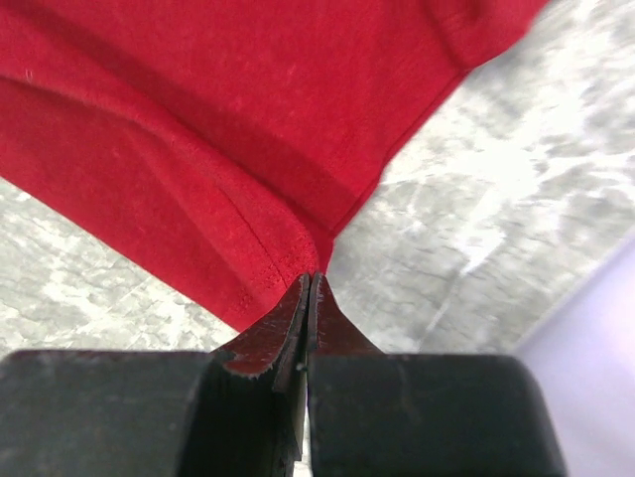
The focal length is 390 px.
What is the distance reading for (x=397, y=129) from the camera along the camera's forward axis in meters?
0.191

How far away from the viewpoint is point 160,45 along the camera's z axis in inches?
6.88

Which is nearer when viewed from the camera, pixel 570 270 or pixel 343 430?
pixel 343 430

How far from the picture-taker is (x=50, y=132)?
0.181 meters

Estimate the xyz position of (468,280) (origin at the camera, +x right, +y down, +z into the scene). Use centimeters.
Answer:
(8.0, 2.5, 21.8)

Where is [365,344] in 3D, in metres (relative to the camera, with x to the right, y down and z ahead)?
(0.009, 0.024, 0.085)

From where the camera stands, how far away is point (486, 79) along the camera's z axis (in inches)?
7.50

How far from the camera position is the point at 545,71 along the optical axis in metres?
0.191

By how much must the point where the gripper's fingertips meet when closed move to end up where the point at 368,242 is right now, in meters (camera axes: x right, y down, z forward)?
(0.028, -0.015, 0.059)

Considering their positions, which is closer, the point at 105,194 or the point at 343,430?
the point at 343,430

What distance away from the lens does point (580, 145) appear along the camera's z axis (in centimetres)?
20.2

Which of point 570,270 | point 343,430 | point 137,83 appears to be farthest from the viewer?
point 570,270

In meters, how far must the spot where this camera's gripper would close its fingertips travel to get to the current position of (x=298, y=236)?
0.047

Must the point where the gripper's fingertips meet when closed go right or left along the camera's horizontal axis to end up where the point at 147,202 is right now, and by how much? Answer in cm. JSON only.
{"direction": "left", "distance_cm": 8.3}

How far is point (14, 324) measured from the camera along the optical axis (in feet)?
0.680

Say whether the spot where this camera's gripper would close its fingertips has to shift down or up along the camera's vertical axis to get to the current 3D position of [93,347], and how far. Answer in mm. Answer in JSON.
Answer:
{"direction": "down", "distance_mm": 43}

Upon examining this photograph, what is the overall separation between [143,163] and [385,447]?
190 mm

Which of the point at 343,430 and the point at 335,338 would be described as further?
the point at 335,338

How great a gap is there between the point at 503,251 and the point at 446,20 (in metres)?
0.121

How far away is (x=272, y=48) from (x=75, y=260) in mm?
146

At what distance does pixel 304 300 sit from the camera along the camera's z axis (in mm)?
116

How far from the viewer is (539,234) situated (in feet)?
0.700

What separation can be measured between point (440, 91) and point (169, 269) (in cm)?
16.3

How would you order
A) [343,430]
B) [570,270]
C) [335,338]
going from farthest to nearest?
[570,270] → [335,338] → [343,430]

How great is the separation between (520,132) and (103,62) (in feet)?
0.667

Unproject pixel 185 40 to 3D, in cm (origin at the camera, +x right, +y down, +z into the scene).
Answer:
(-6.4, -8.9, 17.5)
